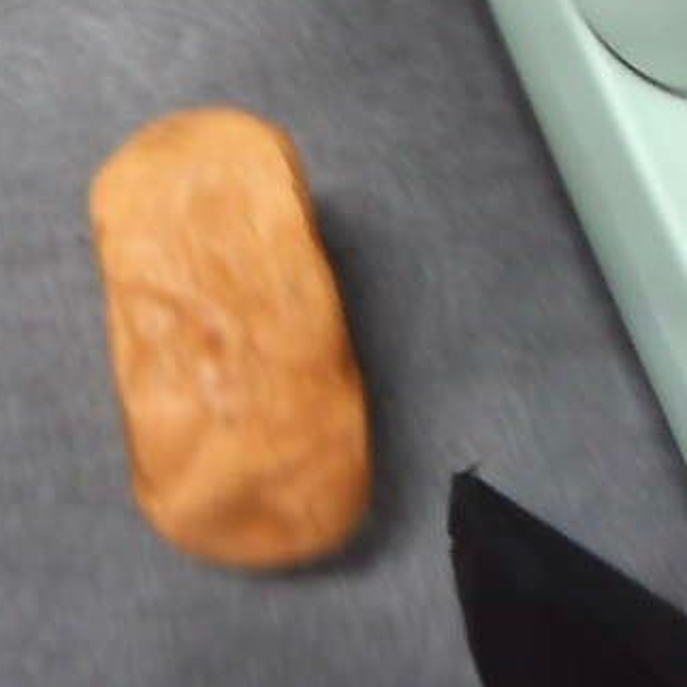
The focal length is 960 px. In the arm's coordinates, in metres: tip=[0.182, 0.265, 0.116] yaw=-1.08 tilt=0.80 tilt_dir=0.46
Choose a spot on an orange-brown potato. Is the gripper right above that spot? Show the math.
Orange-brown potato: pixel (231, 350)
Spot straight below the gripper: (192, 594)
Gap right in the picture: about 0.005 m
Gap up in the picture: about 0.039 m
Picture right, in the arm's axes = (cos(yaw), sin(yaw)) = (cos(-1.08), sin(-1.08)) = (0.471, -0.882)
Picture up, in the arm's axes = (-sin(yaw), cos(yaw)) = (0.882, 0.471)
Move = gap right * picture right + gap up * picture up = 0.005 * (0.471, -0.882) + 0.039 * (0.882, 0.471) = (0.037, 0.014) m
Goal = tip + move = (0.182, 0.265) + (0.037, 0.014) = (0.219, 0.279) m
Length of the move = sqrt(0.037^2 + 0.014^2) = 0.040 m
Lined up (within 0.02 m)? 0.040 >= 0.02, so no
